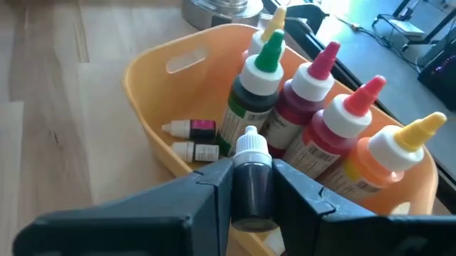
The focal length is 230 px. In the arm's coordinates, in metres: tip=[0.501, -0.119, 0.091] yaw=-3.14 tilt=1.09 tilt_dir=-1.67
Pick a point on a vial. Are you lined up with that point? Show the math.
Vial: at (251, 177)
Spot straight below the gripper: (254, 168)
Gap right in the picture ≈ -0.005 m
Gap up in the picture ≈ -0.011 m
Picture right, in the arm's axes = (cos(yaw), sin(yaw)) = (cos(-3.14), sin(-3.14)) = (-1.000, -0.002)
Picture up, in the arm's axes = (-sin(yaw), cos(yaw)) = (0.002, -1.000)
Move = gap right × picture right + gap up × picture up = -0.005 × (-1.000, -0.002) + (-0.011) × (0.002, -1.000) = (0.005, 0.011) m
Target = tip + move = (0.501, -0.119) + (0.005, 0.011) = (0.506, -0.108) m
Length of the move = √(0.005² + 0.011²) = 0.012 m
Lined up (within 0.02 m)? 0.012 < 0.02, so yes
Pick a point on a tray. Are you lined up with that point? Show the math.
Tray: at (154, 78)
Spot straight below the gripper: (254, 168)
Gap right in the picture ≈ -0.067 m
Gap up in the picture ≈ 0.087 m
Picture right, in the arm's axes = (cos(yaw), sin(yaw)) = (cos(-3.14), sin(-3.14)) = (-1.000, -0.002)
Picture up, in the arm's axes = (-sin(yaw), cos(yaw)) = (0.002, -1.000)
Move = gap right × picture right + gap up × picture up = -0.067 × (-1.000, -0.002) + 0.087 × (0.002, -1.000) = (0.067, -0.087) m
Target = tip + move = (0.501, -0.119) + (0.067, -0.087) = (0.568, -0.206) m
Length of the move = √(0.067² + (-0.087)²) = 0.110 m
Lined up (within 0.02 m)? 0.110 ≥ 0.02, so no
